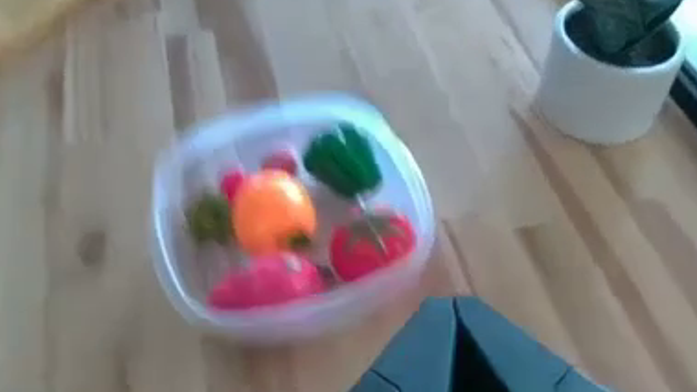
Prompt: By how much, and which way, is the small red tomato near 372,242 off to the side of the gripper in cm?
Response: left: 2.6

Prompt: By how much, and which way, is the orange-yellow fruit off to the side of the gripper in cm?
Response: left: 9.0

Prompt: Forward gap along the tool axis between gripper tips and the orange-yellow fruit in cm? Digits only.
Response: 26.6

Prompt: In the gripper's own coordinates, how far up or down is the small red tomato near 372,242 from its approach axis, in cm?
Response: down: 9.0

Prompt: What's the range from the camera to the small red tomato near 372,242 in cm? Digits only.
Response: 37.6

